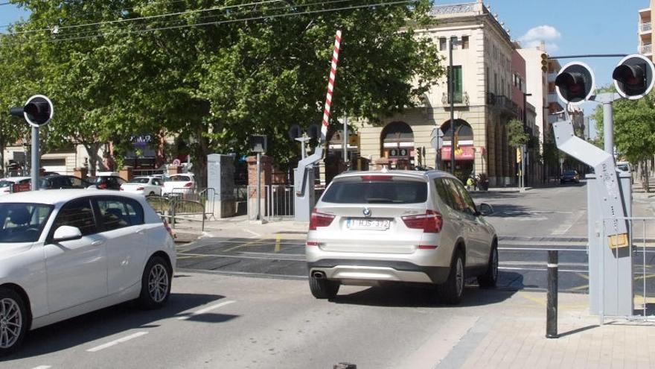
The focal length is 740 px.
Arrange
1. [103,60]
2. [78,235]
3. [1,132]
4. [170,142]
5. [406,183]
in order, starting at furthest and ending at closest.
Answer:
1. [170,142]
2. [1,132]
3. [103,60]
4. [406,183]
5. [78,235]

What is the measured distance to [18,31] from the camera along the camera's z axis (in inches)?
1528

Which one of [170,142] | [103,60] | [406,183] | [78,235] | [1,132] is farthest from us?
[170,142]

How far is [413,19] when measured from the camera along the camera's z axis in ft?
126

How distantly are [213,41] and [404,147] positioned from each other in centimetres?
3429

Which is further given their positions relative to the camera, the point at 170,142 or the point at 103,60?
the point at 170,142

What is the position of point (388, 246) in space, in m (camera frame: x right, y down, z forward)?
(0.73, 0.74, 8.90)

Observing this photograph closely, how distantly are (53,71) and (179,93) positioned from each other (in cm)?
613

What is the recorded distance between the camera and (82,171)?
55500 millimetres

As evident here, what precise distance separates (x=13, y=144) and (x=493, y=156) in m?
41.6

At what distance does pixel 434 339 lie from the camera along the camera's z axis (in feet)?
24.8

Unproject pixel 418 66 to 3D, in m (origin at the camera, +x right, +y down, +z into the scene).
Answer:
(4.81, -6.20, 39.12)

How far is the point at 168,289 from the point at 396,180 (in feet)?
10.6

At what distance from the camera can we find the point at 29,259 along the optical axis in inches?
279

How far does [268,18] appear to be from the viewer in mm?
25953

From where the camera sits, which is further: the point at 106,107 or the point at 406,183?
the point at 106,107

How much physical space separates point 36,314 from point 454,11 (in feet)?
185

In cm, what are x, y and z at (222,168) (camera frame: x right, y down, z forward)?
(-368, -55, 2592)

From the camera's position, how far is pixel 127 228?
28.7 feet

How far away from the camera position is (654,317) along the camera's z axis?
25.5ft

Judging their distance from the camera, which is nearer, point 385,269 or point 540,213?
point 385,269

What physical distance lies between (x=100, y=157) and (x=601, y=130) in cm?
4189

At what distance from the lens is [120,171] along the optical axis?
5603 cm
